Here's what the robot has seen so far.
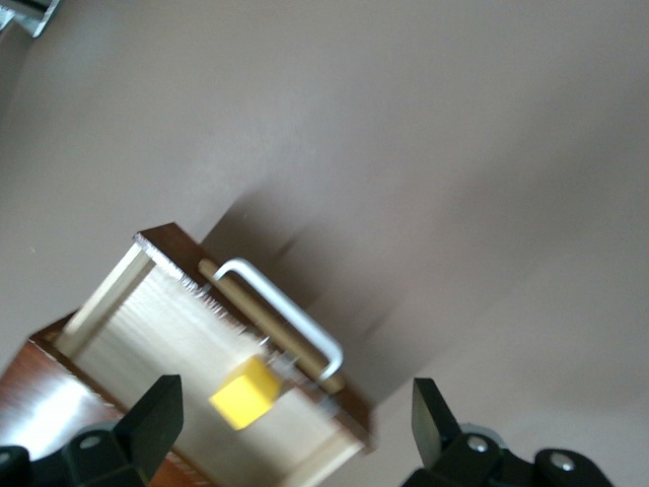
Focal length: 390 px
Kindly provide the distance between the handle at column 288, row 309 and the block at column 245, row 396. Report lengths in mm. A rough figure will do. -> Approximately 108 millimeters
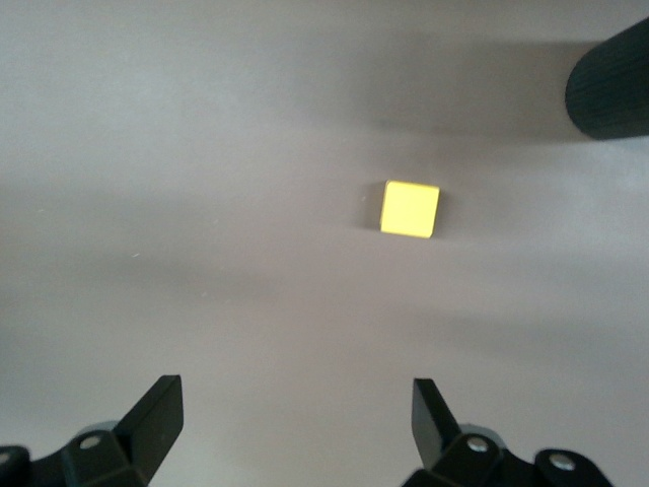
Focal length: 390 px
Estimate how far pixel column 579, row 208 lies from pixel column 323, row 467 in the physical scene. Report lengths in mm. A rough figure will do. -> Approximately 441 millimeters
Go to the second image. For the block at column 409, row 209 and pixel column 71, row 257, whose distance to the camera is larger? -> Pixel column 71, row 257
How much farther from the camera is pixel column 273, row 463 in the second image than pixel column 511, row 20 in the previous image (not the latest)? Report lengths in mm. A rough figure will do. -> 68 millimeters
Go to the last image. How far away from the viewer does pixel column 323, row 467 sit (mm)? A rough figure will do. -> Approximately 510 millimeters
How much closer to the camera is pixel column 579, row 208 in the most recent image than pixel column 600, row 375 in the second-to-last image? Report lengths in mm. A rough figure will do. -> 113 millimeters
